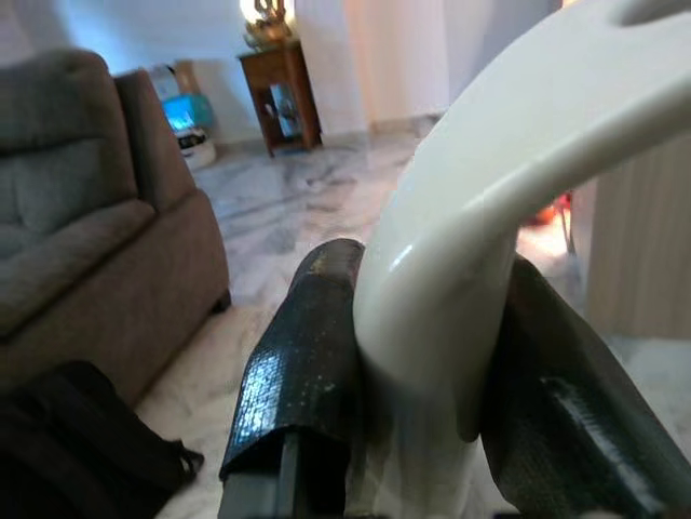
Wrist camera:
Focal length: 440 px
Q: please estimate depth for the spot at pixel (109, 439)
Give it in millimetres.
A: 902
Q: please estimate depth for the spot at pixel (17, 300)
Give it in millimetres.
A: 851
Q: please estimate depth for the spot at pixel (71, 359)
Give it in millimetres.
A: 937
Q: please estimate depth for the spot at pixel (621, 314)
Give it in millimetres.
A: 1033
